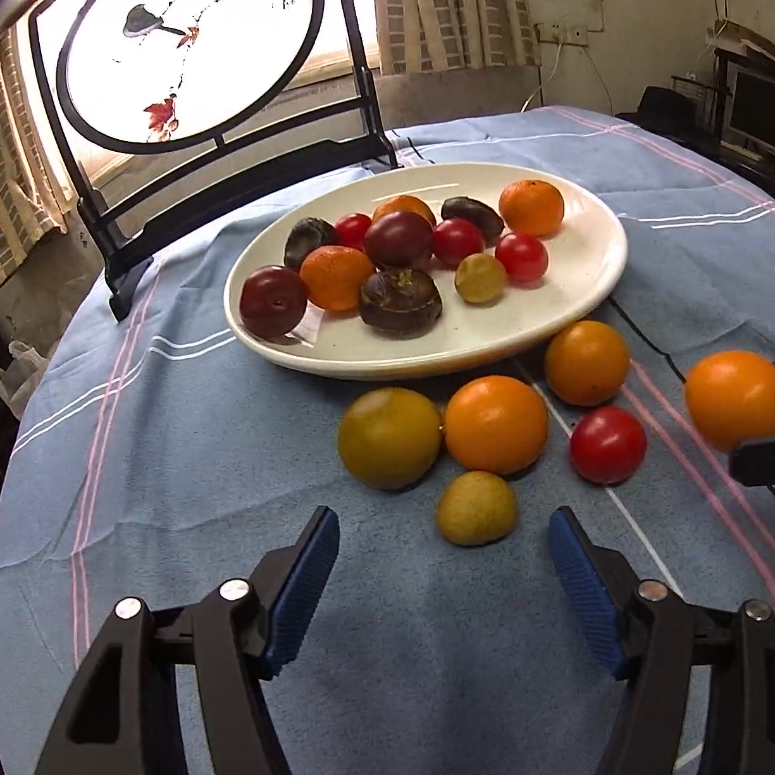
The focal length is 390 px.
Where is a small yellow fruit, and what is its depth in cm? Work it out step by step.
Pixel: (477, 508)
Opposite edges: (434, 518), (515, 499)
Span in pixels = sqrt((515 - 434)^2 + (518 - 499)^2) = 83 px
Real span ≈ 2.8 cm
Distance from the camera = focal length * real span / span in pixels = 390 * 2.8 / 83 = 13.2 cm
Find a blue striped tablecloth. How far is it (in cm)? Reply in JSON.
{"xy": [194, 405], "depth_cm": 19.6}
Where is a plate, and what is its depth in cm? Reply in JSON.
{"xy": [600, 278], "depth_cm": 18.0}
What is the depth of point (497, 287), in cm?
19.5
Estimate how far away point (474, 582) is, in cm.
12.5
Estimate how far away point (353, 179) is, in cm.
40.4
